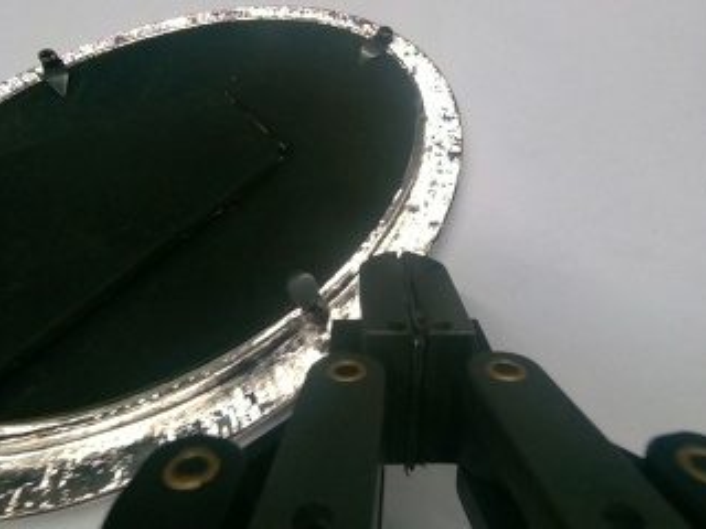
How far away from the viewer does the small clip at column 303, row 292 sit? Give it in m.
0.090 meters.

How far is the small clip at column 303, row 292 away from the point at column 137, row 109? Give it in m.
0.089 meters.

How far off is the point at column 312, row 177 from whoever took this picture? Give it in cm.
11.8 centimeters.

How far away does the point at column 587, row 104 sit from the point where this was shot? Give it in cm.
15.5 centimeters.

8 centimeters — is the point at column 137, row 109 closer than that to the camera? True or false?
False.

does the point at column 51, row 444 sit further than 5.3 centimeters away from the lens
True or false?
True.

